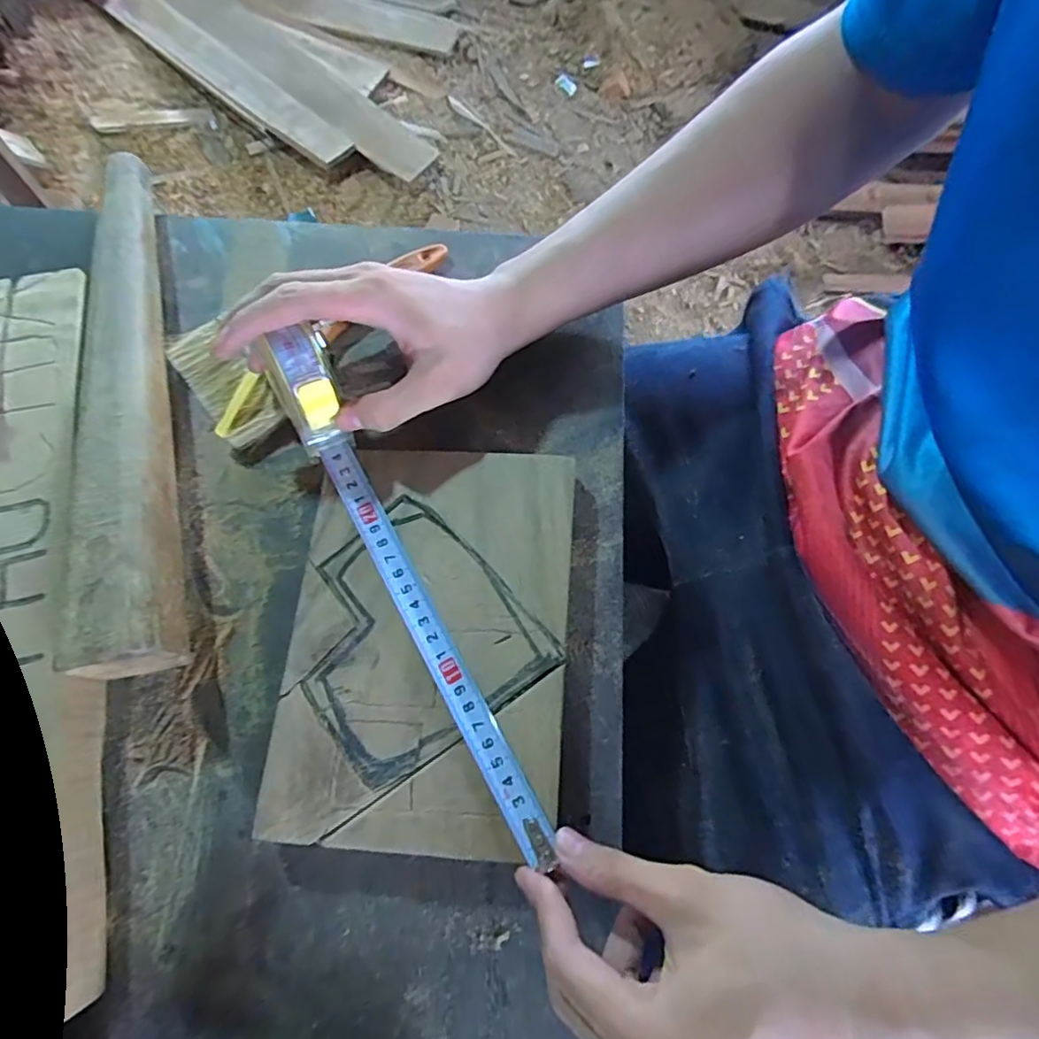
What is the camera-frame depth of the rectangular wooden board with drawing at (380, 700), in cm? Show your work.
Opposite edges: (414, 451), (414, 855)
Physical span parallel to the image plane ≈ 21.9 cm
Span in pixels = 855 - 451 = 404 px
Focal length ≈ 590 px
Distance = focal length × physical span / span in pixels = 590 × 21.9 / 404 = 32.0 cm
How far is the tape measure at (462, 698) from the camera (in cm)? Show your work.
Opposite edges: (281, 329), (535, 870)
Physical span parallel to the image plane ≈ 31.1 cm
Span in pixels = √((535 - 281)² + (870 - 329)²) = 598 px
Distance = focal length × physical span / span in pixels = 590 × 31.1 / 598 = 30.7 cm
